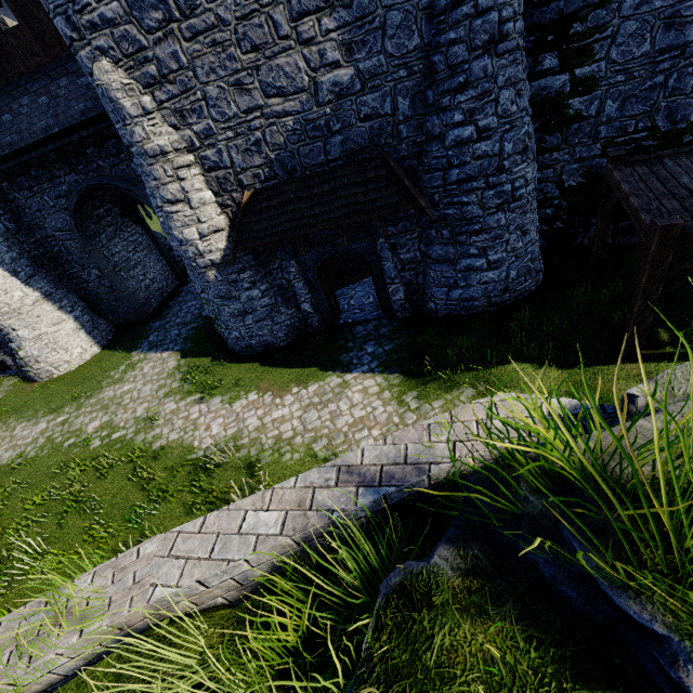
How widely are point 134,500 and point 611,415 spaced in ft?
36.9

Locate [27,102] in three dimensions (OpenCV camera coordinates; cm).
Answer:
(-1115, -854, 1212)

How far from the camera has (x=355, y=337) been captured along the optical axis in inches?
484

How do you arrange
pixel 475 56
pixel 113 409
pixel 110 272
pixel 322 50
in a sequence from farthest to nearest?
pixel 110 272 > pixel 113 409 > pixel 322 50 > pixel 475 56

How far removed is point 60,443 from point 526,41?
19240 millimetres

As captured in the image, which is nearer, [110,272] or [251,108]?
[251,108]

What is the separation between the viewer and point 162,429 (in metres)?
11.6

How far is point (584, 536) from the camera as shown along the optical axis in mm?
1443

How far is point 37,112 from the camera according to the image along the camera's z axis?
40.3 feet

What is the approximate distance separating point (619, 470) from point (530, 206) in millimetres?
9760

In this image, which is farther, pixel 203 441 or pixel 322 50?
pixel 203 441

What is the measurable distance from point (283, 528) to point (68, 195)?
18.4 m

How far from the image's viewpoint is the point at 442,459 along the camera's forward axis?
2674mm

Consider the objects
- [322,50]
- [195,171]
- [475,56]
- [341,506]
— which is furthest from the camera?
[195,171]

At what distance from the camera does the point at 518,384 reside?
843 centimetres

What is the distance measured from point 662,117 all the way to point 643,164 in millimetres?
2039

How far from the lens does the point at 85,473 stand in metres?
11.1

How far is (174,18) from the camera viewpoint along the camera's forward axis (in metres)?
7.95

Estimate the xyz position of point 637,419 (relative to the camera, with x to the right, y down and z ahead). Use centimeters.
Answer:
(114, 29, 135)

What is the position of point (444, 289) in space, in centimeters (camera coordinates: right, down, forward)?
(306, -178, 1083)

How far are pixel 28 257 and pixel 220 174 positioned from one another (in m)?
12.6

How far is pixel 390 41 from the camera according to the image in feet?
25.3

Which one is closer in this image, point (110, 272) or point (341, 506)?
point (341, 506)
